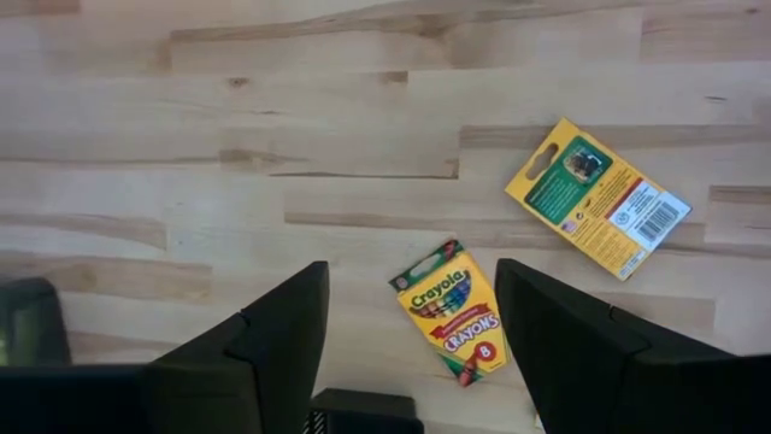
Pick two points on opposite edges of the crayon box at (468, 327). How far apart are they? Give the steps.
Actual size ≈ 11.0 cm
Endpoints: (422, 260), (496, 368)
Size in pixels = √((496 - 422)² + (368 - 260)²) = 131 px
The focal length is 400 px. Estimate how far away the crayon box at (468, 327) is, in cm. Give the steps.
Depth = focal length × actual size / size in pixels = 400 × 11.0 / 131 = 33.6 cm
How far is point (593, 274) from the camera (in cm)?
31.4
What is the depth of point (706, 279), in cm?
29.8
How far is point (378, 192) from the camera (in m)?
0.342
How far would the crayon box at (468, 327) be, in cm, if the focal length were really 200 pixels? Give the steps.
Depth = focal length × actual size / size in pixels = 200 × 11.0 / 131 = 16.8 cm
